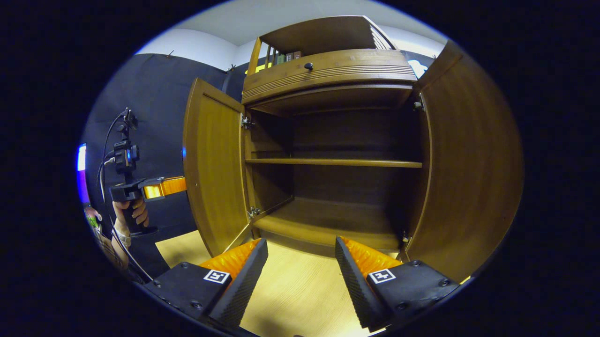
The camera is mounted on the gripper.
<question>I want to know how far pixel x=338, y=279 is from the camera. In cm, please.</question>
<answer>About 32.7 centimetres.</answer>
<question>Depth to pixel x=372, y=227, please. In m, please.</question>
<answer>About 0.458 metres.</answer>
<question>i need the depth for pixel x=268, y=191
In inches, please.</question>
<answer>About 23.9 inches.</answer>
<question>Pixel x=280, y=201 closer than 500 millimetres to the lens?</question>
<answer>Nope.</answer>
